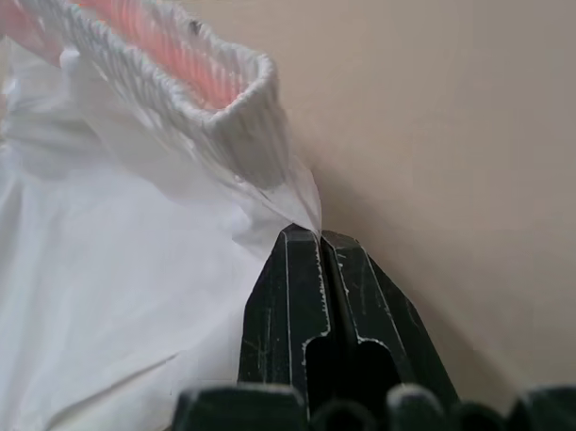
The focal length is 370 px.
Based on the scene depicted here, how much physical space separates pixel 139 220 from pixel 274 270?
134mm

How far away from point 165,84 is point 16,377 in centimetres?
15.5

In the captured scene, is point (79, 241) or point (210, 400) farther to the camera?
point (79, 241)

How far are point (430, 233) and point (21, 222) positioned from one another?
21.7cm

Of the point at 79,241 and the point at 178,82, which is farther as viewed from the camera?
the point at 79,241

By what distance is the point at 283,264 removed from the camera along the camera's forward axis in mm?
70

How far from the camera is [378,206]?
0.150 metres

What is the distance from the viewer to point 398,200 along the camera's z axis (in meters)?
0.149

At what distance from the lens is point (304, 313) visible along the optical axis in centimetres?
6.1

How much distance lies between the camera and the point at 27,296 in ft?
0.604

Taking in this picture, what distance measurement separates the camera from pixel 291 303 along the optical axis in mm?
62

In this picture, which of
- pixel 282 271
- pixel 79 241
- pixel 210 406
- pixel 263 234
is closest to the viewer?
pixel 210 406

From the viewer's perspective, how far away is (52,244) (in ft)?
0.652

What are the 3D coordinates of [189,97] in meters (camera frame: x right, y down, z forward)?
(-0.019, -0.023, 0.072)

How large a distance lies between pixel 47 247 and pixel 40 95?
0.094m

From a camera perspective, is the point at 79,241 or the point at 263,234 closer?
the point at 263,234

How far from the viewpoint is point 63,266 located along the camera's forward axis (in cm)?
18.9

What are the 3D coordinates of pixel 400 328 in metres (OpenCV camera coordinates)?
(0.018, 0.019, 0.061)

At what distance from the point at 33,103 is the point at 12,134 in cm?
2.5

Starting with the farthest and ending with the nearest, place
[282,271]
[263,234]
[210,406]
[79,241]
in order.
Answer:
[79,241], [263,234], [282,271], [210,406]

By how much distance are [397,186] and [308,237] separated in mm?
88

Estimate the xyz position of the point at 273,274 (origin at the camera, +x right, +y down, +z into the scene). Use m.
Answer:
(-0.003, 0.011, 0.069)

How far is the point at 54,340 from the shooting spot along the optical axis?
0.542 ft
